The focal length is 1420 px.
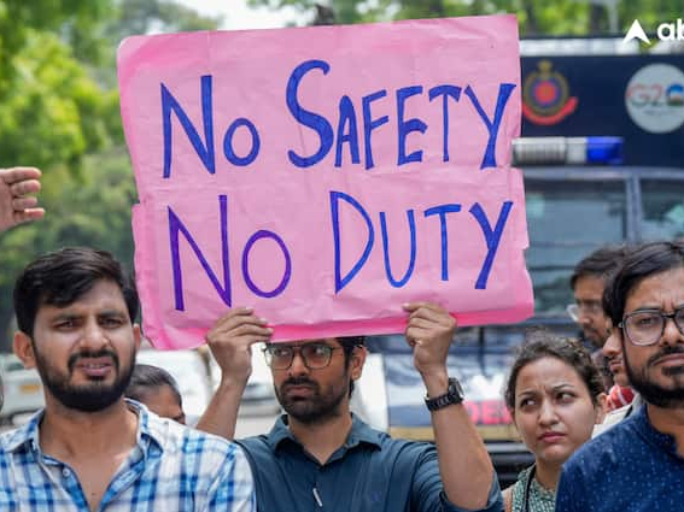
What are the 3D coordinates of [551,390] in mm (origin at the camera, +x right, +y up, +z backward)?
(679, -437, -4600)

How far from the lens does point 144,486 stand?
3.40 metres

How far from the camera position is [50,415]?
3560 millimetres

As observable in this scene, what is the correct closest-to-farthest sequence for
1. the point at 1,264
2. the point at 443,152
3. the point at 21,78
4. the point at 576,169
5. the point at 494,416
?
the point at 443,152 < the point at 494,416 < the point at 576,169 < the point at 21,78 < the point at 1,264

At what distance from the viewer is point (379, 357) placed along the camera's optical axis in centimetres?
818

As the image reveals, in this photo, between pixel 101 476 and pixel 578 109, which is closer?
pixel 101 476

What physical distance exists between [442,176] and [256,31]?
2.26ft

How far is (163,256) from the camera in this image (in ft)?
13.2

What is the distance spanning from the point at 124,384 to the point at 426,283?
950mm

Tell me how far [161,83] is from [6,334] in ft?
152

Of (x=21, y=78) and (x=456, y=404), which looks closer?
(x=456, y=404)

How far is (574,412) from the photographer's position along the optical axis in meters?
4.57

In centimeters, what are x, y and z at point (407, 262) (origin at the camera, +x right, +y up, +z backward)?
(18, -2, -401)

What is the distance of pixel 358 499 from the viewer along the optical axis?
4.11m

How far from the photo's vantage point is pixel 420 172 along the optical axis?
4.07m

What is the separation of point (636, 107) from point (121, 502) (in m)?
6.15

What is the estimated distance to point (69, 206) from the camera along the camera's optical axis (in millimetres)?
46984

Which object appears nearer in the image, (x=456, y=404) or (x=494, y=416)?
(x=456, y=404)

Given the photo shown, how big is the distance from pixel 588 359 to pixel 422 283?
1.03m

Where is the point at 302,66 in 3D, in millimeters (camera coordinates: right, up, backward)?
(-115, 549, -4121)

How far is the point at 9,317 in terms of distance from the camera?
48.0 meters

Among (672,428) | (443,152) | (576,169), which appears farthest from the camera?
(576,169)

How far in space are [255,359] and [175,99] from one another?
25.4 ft
